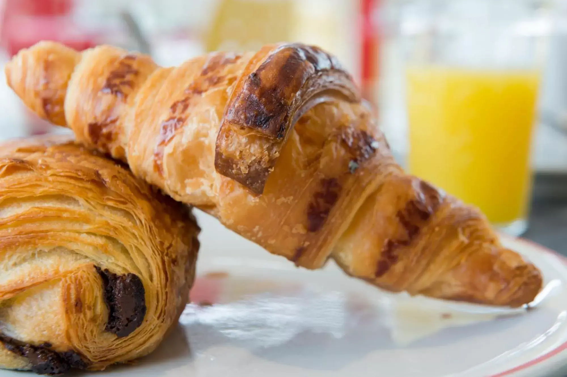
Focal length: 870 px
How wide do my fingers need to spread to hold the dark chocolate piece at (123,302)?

Roughly 1 centimetre.

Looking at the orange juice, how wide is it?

Roughly 7 centimetres.

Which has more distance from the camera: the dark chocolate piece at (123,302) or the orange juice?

That would be the orange juice.

